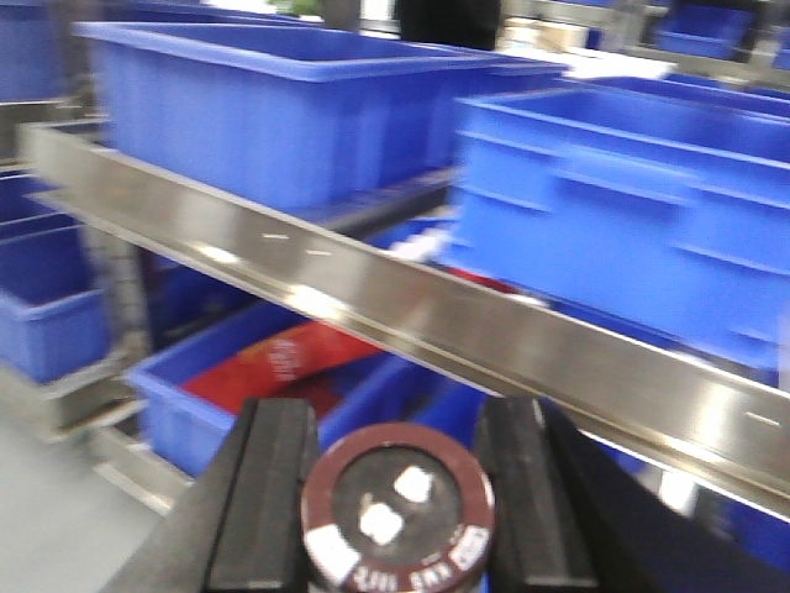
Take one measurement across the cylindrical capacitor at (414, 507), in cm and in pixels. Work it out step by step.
Real size ≈ 2.9 cm
Edge pixels: (300, 507), (494, 507)
Apparent size = 494 − 300 = 194 px
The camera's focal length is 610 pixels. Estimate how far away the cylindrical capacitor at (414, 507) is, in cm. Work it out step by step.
Depth = focal length × real size ÷ apparent size = 610 × 2.9 ÷ 194 = 9.1 cm
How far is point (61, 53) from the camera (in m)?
0.981
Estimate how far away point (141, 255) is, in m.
0.981
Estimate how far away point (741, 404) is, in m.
0.466
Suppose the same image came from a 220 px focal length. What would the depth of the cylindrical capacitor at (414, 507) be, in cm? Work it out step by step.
Depth = focal length × real size ÷ apparent size = 220 × 2.9 ÷ 194 = 3.3 cm
